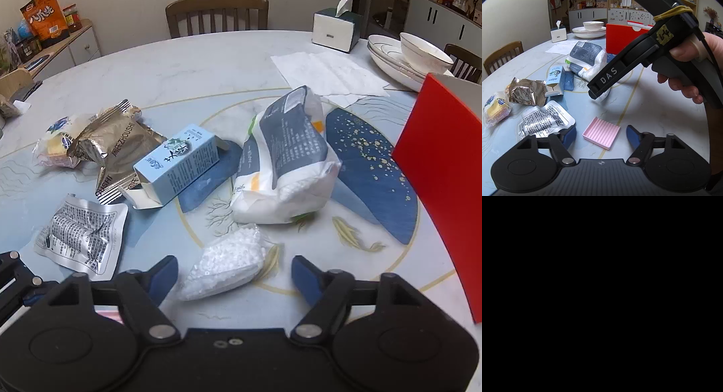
the red container at column 448, row 181 distance from viewpoint: 0.163 metres
distance from camera to the spot at column 213, row 127: 0.269 metres
the spot at column 188, row 298 camera distance: 0.144 metres
estimated depth of the spot at column 190, row 49: 0.426 metres
camera range to the spot at column 337, row 53: 0.415 metres
depth of the spot at column 205, row 125: 0.271 metres
the spot at column 425, row 161 camera depth: 0.188 metres
real distance the red container at column 448, row 181 to the spot at column 190, row 49: 0.476 metres
